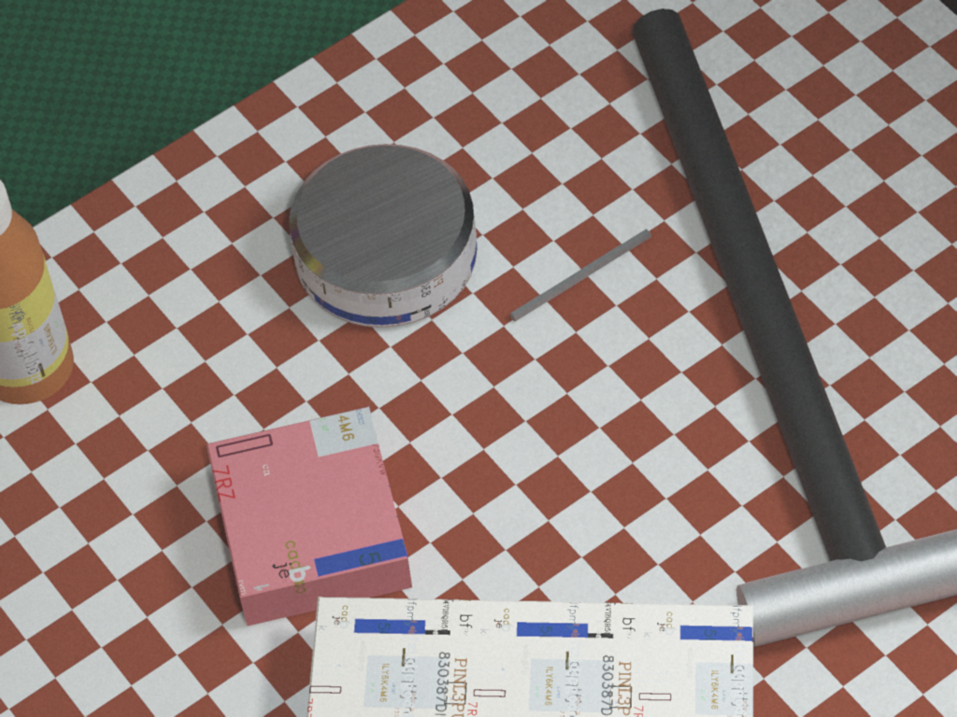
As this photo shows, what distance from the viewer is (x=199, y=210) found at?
4.563ft

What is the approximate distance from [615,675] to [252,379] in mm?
360

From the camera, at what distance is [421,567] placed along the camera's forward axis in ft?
4.19

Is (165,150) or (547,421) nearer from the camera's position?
(547,421)

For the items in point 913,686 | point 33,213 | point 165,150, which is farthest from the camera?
point 33,213

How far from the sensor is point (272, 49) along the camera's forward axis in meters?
2.61

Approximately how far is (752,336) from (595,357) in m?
0.07

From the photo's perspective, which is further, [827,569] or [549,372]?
[549,372]

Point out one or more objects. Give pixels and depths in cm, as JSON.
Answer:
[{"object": "box", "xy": [308, 515], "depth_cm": 126.3}]

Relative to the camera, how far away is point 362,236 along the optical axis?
1334 millimetres

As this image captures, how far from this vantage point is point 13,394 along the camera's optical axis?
4.359ft

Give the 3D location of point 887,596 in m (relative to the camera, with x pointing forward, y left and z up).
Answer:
(1.234, -0.172, -0.100)

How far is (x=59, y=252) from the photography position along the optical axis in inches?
54.40

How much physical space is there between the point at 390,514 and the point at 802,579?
7.01 inches

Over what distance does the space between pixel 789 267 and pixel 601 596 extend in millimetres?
193

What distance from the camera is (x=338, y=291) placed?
4.355 ft

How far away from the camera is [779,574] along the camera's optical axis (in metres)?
1.24

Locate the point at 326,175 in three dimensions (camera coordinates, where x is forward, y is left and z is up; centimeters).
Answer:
(135.4, 7.0, 8.5)
